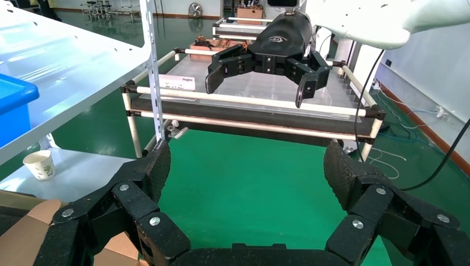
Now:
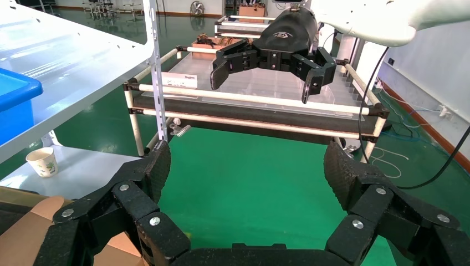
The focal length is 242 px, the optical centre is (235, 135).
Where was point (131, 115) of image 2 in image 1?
[129, 117]
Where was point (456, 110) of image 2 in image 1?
[453, 110]
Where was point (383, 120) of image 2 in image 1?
[380, 121]
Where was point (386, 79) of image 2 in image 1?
[383, 80]
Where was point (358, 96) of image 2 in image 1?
[355, 97]
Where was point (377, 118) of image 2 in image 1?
[373, 119]
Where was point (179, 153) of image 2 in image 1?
[176, 156]
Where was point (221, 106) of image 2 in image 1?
[219, 108]
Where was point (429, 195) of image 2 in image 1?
[427, 196]
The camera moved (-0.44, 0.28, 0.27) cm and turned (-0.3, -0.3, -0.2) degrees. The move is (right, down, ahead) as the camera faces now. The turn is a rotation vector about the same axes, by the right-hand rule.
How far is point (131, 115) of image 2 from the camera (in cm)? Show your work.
Same point in image 1: (129, 117)
Lens distortion: small
Without the rotation = (129, 117) rotated by (0.3, 0.3, 0.2) degrees = (131, 115)
Disparity in x = 131 - 131 = 0 px, too small to triangulate
Estimated depth ~ 110.0 cm
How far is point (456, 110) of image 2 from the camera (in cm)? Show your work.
Same point in image 1: (453, 110)
Lens distortion: small
Without the rotation = (453, 110) rotated by (0.3, 0.3, 0.2) degrees = (456, 109)
Disparity in y = 109 - 110 = -1 px, too small to triangulate
Estimated depth ~ 197.4 cm
